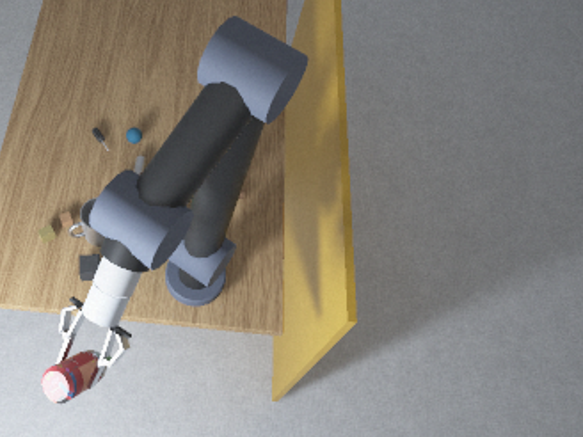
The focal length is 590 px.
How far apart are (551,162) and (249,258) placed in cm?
180.1

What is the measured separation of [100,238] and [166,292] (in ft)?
0.656

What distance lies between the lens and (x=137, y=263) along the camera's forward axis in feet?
2.837

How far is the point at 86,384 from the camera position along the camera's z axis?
91.6 centimetres

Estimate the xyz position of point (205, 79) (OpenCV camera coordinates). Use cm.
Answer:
(-12.3, -19.8, 83.2)

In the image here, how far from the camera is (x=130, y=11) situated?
175.3cm

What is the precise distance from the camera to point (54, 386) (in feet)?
2.891

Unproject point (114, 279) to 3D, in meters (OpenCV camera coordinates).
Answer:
(-0.268, 0.093, 0.869)

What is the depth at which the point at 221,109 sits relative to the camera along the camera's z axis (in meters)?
0.821

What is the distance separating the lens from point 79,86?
1587 millimetres

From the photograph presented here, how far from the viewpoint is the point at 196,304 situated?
1352 mm

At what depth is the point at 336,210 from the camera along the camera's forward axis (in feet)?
4.746

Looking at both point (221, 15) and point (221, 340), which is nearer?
point (221, 15)

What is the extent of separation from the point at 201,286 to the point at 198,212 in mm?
301

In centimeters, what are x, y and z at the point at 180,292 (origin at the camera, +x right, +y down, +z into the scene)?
(-25.6, 16.9, 133.8)

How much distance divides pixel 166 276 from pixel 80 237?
23.0cm

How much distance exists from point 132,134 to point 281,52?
0.801 meters

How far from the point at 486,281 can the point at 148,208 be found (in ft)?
6.058

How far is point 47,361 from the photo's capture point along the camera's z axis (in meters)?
1.903
